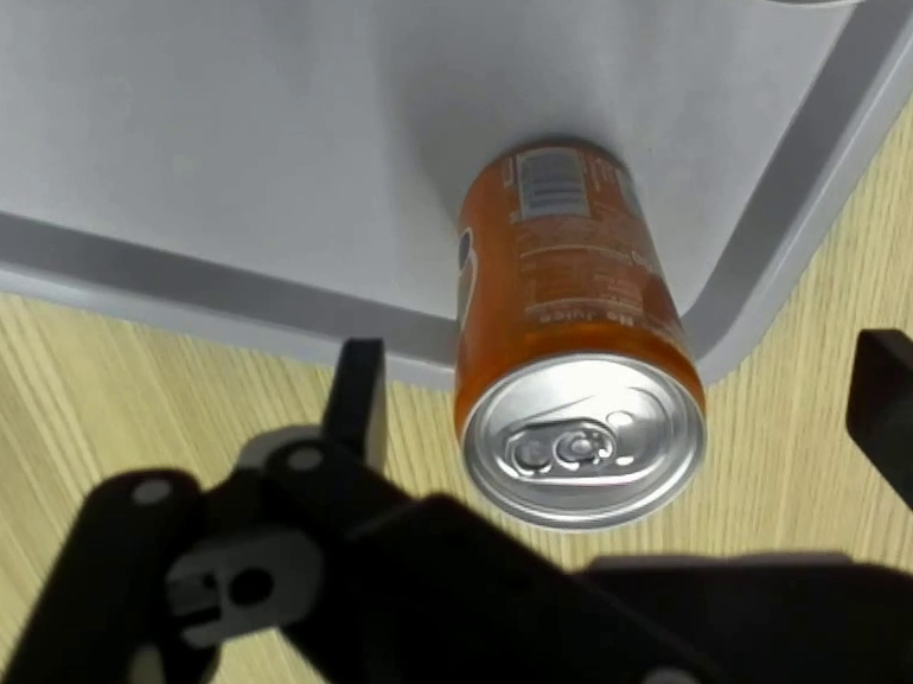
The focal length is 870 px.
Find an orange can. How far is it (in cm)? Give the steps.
Location: (562, 269)
Edge pixels: (458, 338), (683, 331)
Apparent size = sqrt((683 - 458)^2 + (338 - 331)^2) = 225 px
Actual size ≈ 5.3 cm
Depth = focal length * actual size / apparent size = 870 * 5.3 / 225 = 20.5 cm
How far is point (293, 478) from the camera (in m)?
0.108
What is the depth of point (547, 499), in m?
0.200
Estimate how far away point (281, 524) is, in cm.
10.7
